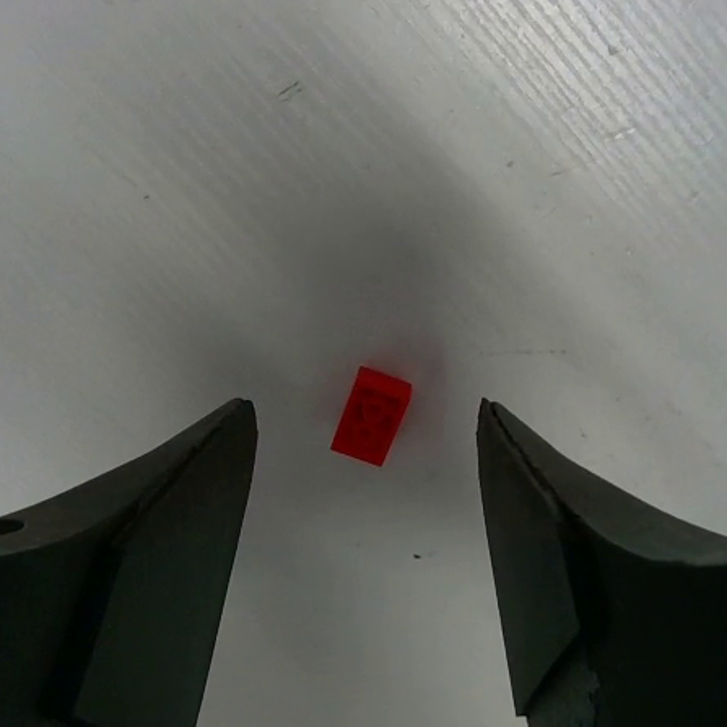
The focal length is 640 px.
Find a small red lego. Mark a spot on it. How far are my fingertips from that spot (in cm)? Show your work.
Where the fingertips would meet: pixel (365, 417), depth ≈ 14.9 cm
Small red lego: pixel (376, 409), depth ≈ 17.9 cm
Ahead = object depth − fingertip depth = 17.9 − 14.9 = 3.0 cm
Right of the fingertips ≈ 0.2 cm
Down from the fingertips ≈ 0.1 cm
Distance = √(ahead² + right² + down²) = √(3.0² + 0.2² + 0.1²) = 3.0 cm
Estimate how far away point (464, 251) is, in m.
0.17
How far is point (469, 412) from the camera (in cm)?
18.7
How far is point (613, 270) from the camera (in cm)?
16.9
